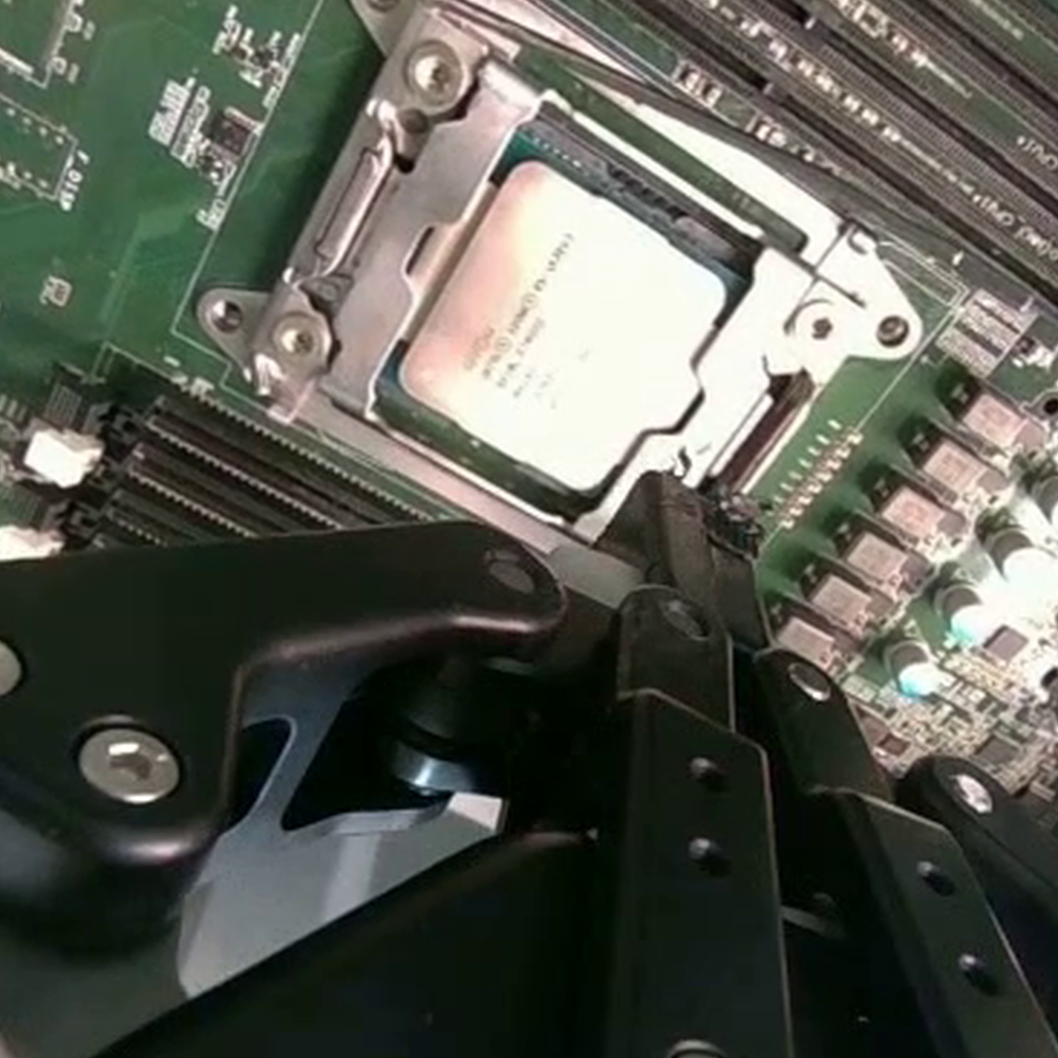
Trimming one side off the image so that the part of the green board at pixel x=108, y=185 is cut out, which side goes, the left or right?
left
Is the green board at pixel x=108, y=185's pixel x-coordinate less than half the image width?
yes
